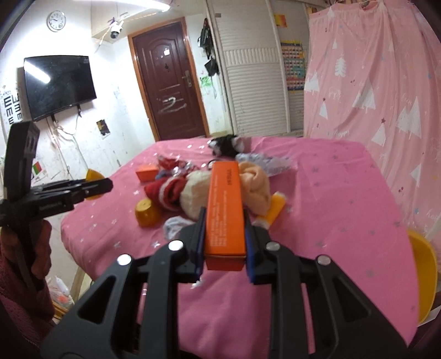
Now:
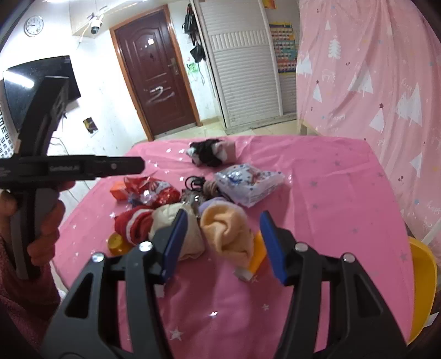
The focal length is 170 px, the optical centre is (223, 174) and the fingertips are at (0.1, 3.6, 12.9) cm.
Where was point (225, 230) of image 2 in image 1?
[253, 176]
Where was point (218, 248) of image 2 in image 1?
[247, 189]
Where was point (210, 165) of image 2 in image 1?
[229, 155]
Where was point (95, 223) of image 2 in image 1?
[118, 199]
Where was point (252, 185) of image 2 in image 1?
[268, 160]
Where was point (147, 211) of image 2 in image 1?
[180, 178]
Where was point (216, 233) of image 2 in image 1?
[245, 179]
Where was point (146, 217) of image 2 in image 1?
[180, 180]
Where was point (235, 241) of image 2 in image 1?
[259, 188]
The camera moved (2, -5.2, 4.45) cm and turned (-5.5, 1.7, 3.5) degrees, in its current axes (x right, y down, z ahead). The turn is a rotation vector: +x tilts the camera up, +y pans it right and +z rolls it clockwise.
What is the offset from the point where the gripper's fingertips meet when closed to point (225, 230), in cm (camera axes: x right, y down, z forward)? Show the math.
In image 1: (253, 176)
Lens distortion: small
Corrected for the turn = (253, 176) rotated by (5.5, -1.7, -3.5) degrees = (248, 158)
Parallax in y = 158 - 230 = -72 px
Pixels from centre = 158 - 174 = -16 px
Depth = (focal length × move down - pixels from centre × move ahead) / parallax = (170 × (-5.2) - (-16) × 4.45) / (-72) = (-884 - (-71.2)) / (-72) = -812.8 / (-72) = 11.3 cm
Right of the camera ≈ 0.1 cm
Down from the camera ≈ 3.9 cm
From the fingertips = (right, down, depth) - fingertips = (0.1, 3.9, 11.3) - (0.1, 3.6, 12.9) = (0.0, 0.3, -1.6) cm
Would closing now pinch that exact spot? yes
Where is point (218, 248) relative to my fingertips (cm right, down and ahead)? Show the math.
In image 1: (247, 189)
Lens distortion: small
Corrected for the turn = (247, 189) rotated by (5.5, -1.7, -3.5) degrees = (242, 171)
Parallax in y = 171 - 248 = -77 px
Pixels from centre = 171 - 174 = -3 px
Depth = (focal length × move down - pixels from centre × move ahead) / parallax = (170 × (-5.2) - (-3) × 4.45) / (-77) = (-884 - (-13.35)) / (-77) = -870.65 / (-77) = 11.3 cm
Right of the camera ≈ -0.4 cm
Down from the camera ≈ 5.3 cm
From the fingertips = (right, down, depth) - fingertips = (-0.4, 5.3, 11.3) - (0.1, 3.6, 12.9) = (-0.5, 1.7, -1.6) cm
Would closing now pinch that exact spot? maybe
